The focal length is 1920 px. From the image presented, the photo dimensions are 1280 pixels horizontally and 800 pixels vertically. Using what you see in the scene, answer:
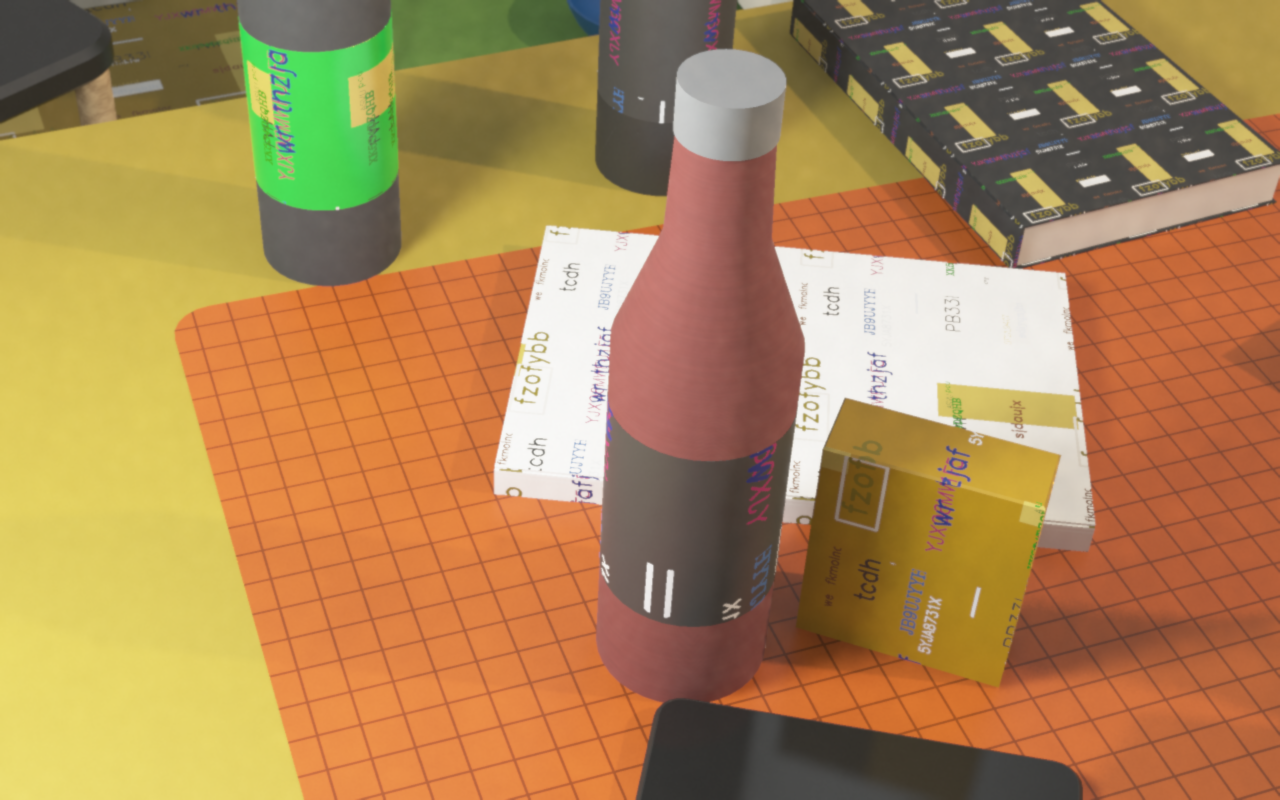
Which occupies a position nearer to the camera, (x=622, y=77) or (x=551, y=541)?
(x=551, y=541)

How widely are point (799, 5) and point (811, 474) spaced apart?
13.25 inches

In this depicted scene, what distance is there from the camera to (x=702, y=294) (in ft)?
1.809

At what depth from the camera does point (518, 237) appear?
0.849m

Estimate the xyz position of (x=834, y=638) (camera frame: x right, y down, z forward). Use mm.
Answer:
(69, 85, 680)

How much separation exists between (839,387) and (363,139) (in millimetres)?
216

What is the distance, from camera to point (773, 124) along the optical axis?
523mm

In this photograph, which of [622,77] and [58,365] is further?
[622,77]

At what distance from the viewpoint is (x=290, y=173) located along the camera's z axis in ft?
2.558

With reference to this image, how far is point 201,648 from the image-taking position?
66.5 cm

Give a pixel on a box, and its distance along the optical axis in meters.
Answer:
(923, 539), 0.635 meters

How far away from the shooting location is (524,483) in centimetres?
72.2

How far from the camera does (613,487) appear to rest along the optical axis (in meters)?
0.609

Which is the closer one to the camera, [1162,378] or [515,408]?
[515,408]

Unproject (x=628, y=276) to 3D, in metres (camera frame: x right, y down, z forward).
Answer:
(-0.005, -0.052, 0.809)

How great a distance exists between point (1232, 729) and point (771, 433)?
20.8 centimetres

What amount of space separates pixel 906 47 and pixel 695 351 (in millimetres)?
427

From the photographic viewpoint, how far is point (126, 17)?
7.748ft
